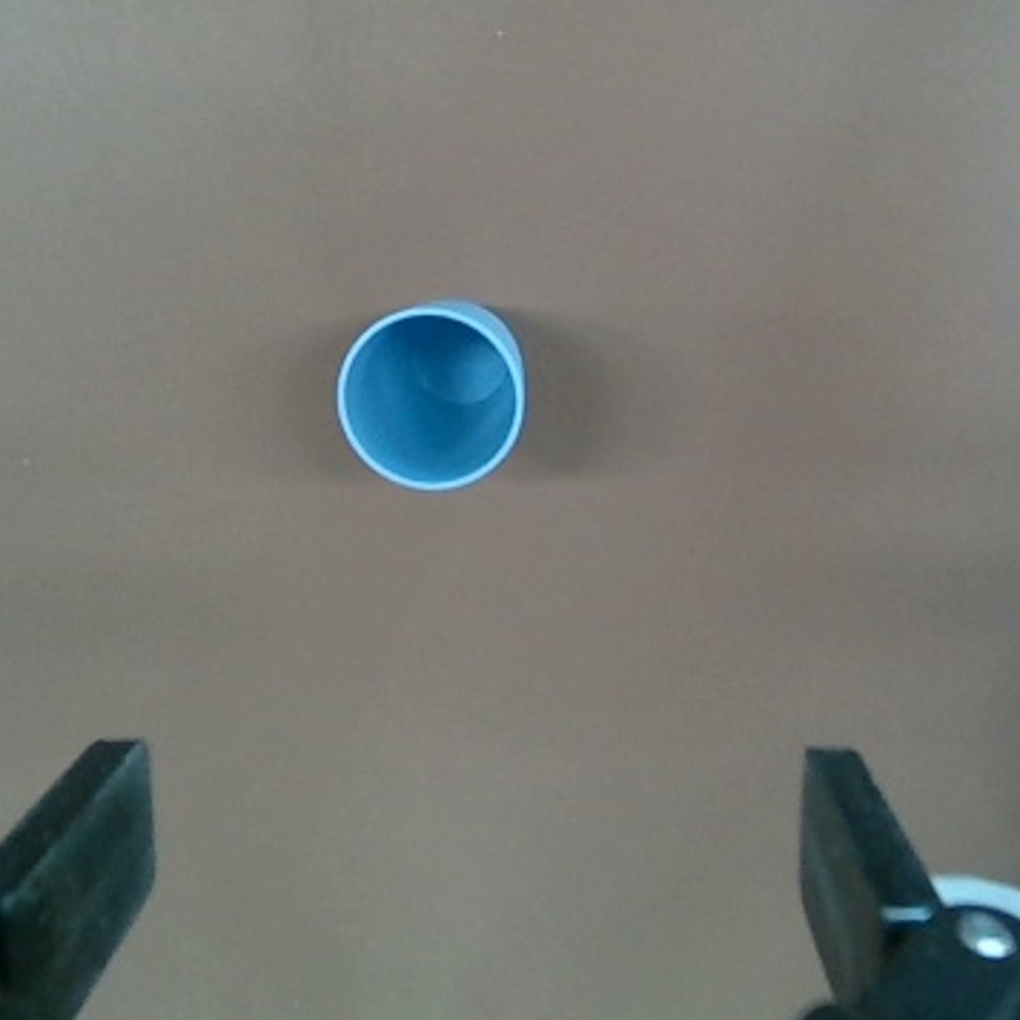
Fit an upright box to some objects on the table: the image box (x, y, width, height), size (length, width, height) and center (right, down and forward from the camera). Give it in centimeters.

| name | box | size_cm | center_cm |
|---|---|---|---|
| blue cup | [338, 301, 189, 189] | [8.0, 7.3, 9.6] | [-3.3, -6.0, 52.4] |

